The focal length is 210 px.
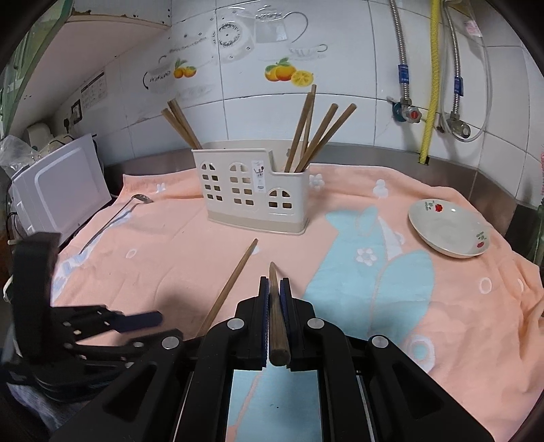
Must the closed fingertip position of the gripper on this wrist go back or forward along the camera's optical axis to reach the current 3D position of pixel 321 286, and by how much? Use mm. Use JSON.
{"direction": "forward", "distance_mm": 125}

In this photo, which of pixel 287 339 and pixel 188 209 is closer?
pixel 287 339

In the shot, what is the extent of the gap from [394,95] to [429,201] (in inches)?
9.44

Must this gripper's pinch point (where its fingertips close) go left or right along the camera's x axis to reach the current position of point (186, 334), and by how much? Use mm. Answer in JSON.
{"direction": "left", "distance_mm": 99}

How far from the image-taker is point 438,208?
34.3cm

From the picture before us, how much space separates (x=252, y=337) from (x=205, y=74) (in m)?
0.511

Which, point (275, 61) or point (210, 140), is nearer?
point (275, 61)

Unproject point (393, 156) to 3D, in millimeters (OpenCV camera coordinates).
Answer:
(261, -160, 374)

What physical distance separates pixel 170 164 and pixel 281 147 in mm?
329

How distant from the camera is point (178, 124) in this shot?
284 millimetres

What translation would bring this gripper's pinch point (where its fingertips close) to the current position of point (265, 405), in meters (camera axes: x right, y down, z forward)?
(-0.007, 0.122, 0.013)

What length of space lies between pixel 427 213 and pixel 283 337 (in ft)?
1.398

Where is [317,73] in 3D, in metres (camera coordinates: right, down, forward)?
(0.093, -0.319, 0.328)

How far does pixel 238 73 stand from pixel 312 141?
28.2 centimetres

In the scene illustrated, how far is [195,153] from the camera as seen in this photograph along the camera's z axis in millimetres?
322

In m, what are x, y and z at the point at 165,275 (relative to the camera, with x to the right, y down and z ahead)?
(-0.161, 0.067, 0.282)

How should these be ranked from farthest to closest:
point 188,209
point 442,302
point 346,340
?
point 188,209, point 442,302, point 346,340

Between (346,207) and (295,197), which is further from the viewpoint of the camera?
(346,207)

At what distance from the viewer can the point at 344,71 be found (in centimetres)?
31.1

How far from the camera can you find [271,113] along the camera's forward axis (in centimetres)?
39.9

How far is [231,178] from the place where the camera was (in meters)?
0.321

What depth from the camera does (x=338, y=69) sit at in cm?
31.1

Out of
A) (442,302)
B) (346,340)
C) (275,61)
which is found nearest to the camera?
(346,340)

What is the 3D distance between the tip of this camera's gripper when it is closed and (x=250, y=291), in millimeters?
137

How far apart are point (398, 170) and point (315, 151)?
25.8cm

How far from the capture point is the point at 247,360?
6.0cm

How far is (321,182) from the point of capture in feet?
1.433
